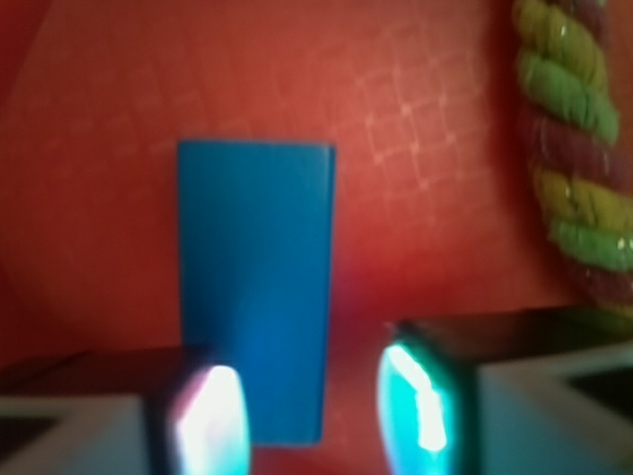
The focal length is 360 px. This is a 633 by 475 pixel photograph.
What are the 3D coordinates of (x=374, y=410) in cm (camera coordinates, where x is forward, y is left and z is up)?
(8.9, -1.5, -4.3)

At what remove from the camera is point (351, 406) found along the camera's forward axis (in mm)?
89

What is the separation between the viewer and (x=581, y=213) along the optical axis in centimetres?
6.8

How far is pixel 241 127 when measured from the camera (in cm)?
7.8

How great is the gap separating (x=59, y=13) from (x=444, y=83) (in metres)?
0.086

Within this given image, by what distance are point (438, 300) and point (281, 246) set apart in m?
0.041

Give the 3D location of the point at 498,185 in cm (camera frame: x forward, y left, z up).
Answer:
(8.1, -4.1, 1.2)

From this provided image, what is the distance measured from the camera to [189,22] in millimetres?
74

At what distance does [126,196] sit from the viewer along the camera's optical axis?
0.261 ft

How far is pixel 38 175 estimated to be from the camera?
7.8 centimetres

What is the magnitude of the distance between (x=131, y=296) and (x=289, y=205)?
46 mm

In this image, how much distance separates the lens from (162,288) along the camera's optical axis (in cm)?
8.3

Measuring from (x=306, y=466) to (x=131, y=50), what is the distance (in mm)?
107

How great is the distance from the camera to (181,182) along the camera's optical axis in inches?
2.69

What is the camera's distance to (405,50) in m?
0.076

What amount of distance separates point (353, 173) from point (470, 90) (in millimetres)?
31

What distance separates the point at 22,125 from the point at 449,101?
0.316 feet

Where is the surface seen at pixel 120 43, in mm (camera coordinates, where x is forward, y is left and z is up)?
(74, 42, 42)
